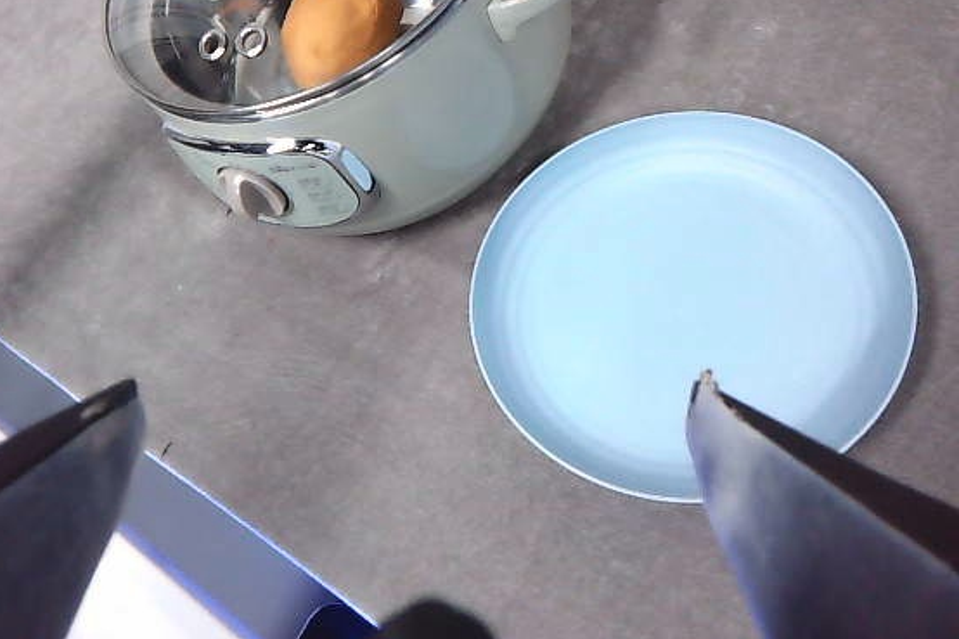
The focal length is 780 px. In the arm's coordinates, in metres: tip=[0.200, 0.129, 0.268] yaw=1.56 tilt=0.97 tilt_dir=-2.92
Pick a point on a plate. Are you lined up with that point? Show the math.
Plate: at (695, 295)
Going straight down, the gripper lands at: (597, 611)
Error right in the image ≈ 0.065 m
Error up in the image ≈ 0.139 m
Image right, in the arm's axes = (cos(yaw), sin(yaw)) = (cos(1.56), sin(1.56)) = (0.011, 1.000)
Image up, in the arm's axes = (-sin(yaw), cos(yaw)) = (-1.000, 0.011)
Move = error right × image right + error up × image up = 0.065 × (0.011, 1.000) + 0.139 × (-1.000, 0.011) = (-0.138, 0.067) m
Target = tip + move = (0.200, 0.129) + (-0.138, 0.067) = (0.062, 0.196) m
Distance to move = √((-0.138)² + 0.067²) = 0.153 m
Lined up (within 0.02 m)? 0.153 ≥ 0.02, so no
